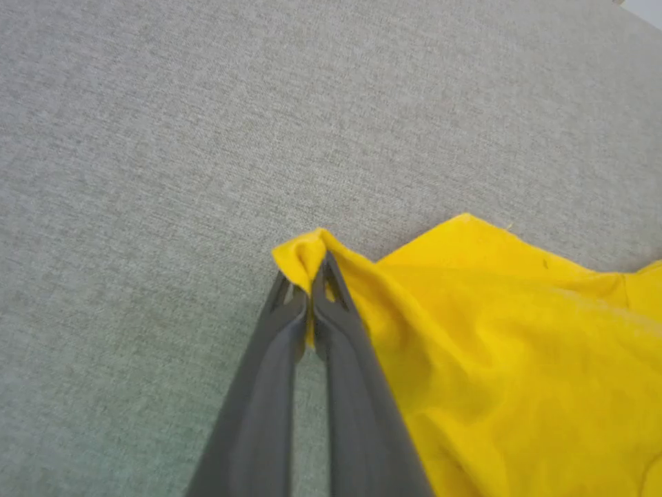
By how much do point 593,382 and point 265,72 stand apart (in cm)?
18.3

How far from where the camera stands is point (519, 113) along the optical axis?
177mm

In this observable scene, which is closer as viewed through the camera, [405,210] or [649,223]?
[405,210]

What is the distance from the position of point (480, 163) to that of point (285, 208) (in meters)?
0.09

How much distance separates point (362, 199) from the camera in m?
0.14

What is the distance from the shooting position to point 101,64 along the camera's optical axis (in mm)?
125

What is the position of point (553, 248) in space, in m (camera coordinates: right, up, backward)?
(0.096, 0.000, -0.155)

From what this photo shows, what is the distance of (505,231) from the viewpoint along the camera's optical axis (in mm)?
148

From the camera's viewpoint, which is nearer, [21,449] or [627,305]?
[21,449]

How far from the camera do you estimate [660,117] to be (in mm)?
211

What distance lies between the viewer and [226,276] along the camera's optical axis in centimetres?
11.7

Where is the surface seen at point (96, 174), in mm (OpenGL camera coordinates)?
(-85, 27, -113)

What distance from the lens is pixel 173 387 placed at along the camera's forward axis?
0.344 feet

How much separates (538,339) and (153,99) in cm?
17.5

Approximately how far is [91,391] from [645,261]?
0.23 meters

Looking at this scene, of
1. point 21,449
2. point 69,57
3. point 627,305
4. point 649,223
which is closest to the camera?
point 21,449

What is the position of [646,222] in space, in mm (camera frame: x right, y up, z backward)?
(155, 13, -175)

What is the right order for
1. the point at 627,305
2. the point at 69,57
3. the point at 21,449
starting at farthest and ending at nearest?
the point at 627,305, the point at 69,57, the point at 21,449

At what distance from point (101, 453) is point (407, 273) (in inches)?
4.56

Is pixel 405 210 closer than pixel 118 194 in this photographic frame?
No

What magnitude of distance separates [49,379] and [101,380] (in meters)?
0.02

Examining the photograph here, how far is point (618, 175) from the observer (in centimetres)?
18.0

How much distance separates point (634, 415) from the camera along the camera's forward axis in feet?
0.45
